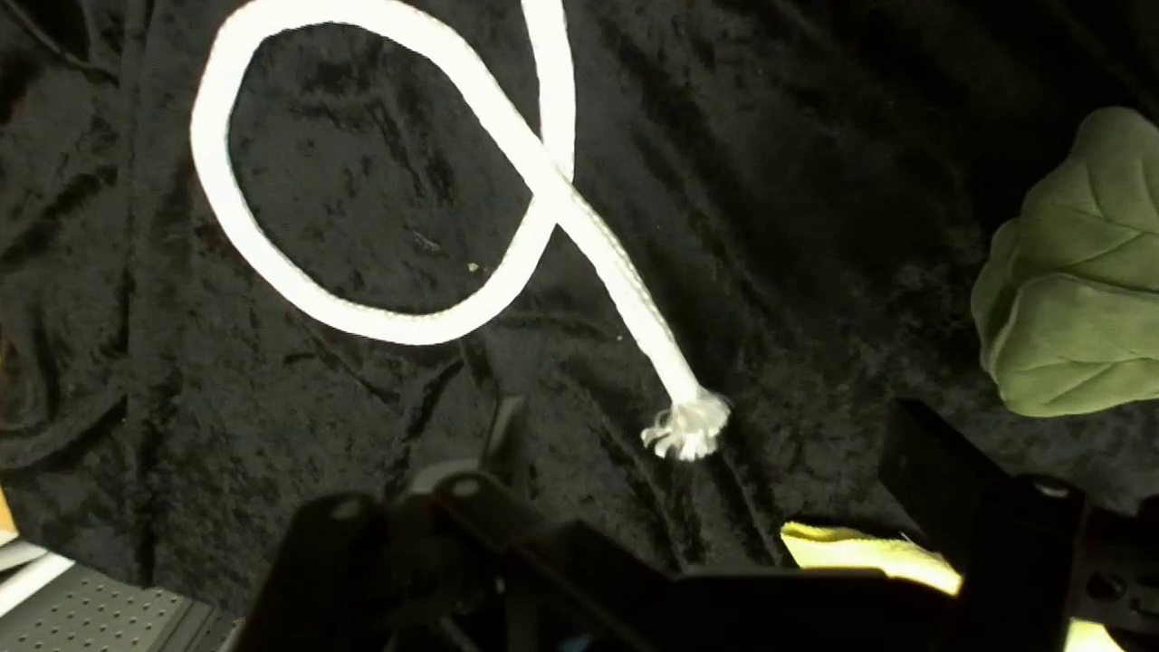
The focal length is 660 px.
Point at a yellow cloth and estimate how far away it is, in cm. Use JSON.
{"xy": [822, 546], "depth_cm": 30.2}
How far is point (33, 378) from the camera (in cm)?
37.5
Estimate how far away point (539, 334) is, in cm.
30.2
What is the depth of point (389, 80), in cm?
26.8
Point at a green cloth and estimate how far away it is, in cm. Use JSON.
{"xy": [1064, 300], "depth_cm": 21.5}
